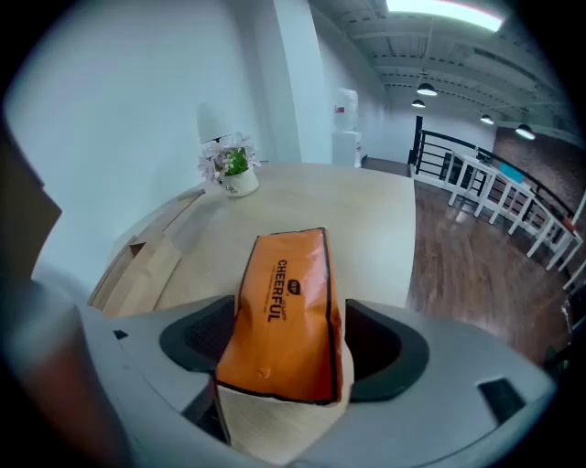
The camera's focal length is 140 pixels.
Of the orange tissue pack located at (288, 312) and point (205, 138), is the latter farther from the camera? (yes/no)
Yes.
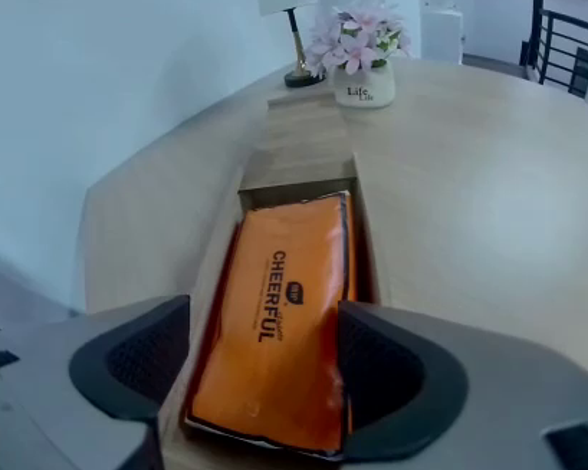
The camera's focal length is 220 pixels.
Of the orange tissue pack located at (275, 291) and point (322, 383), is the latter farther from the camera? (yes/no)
No.
